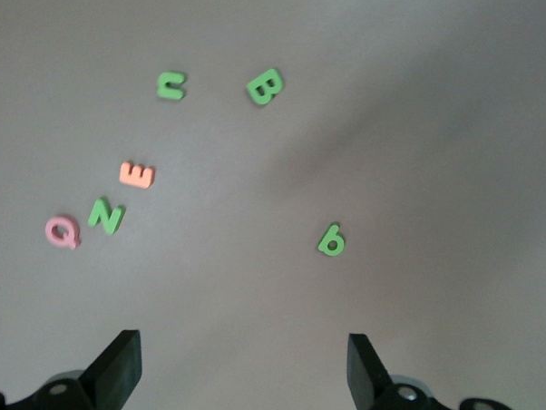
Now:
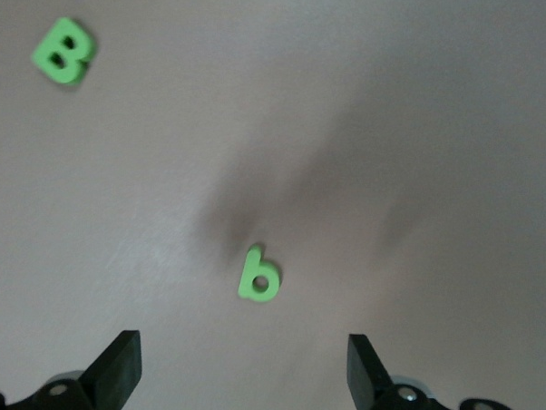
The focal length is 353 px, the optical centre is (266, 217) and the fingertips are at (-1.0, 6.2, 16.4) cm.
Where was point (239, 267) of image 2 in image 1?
[322, 233]
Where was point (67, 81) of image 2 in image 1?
[263, 103]
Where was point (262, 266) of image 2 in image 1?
[337, 235]
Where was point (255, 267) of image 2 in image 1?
[333, 235]
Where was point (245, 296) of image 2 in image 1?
[321, 250]
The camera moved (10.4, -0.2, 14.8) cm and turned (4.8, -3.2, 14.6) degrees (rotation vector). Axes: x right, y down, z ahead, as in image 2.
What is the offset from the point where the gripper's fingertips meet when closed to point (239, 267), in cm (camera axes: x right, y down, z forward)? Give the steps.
In image 1: (322, 233)
Lens distortion: small
Corrected for the turn = (322, 233) rotated by (-4.8, 3.2, -14.6) degrees = (349, 245)
Shift in x = 349 − 239 = 110 px
Pixels from centre = 349 − 266 = 83 px
Depth = (focal length × move right − pixels from centre × move ahead) ÷ shift = (353 × 10.4 − 83 × 14.8) ÷ 110 = (3671.2 − 1228.4) ÷ 110 = 2442.8 ÷ 110 = 22.2 cm
Right of the camera = (x − centre x) × depth ÷ focal length = (239 − 266) × 22.2 ÷ 353 = -1.7 cm
Down from the camera = (y − centre y) × depth ÷ focal length = (267 − 217) × 22.2 ÷ 353 = 3.1 cm
From the fingertips = (right, down, depth) − fingertips = (-1.7, 3.1, 22.2) − (-1.0, 6.2, 16.4) = (-0.7, -3.1, 5.8) cm
Between the fingers? no
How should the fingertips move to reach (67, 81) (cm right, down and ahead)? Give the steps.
In image 1: (263, 103)
Lens distortion: small
Corrected for the turn = (263, 103) rotated by (-4.8, 3.2, -14.6) degrees = (258, 137)
Shift in x = 258 − 67 = 191 px
Pixels from centre = 258 − 266 = -8 px
Depth = (focal length × move right − pixels from centre × move ahead) ÷ shift = (353 × 10.4 − (-8) × 14.8) ÷ 191 = (3671.2 − (-118.4)) ÷ 191 = 3789.6 ÷ 191 = 19.8 cm
Right of the camera ≈ -11.3 cm
Down from the camera ≈ -7.8 cm
From the fingertips = (right, down, depth) − fingertips = (-11.3, -7.8, 19.8) − (-1.0, 6.2, 16.4) = (-10.3, -14.0, 3.4) cm
Between the fingers? no
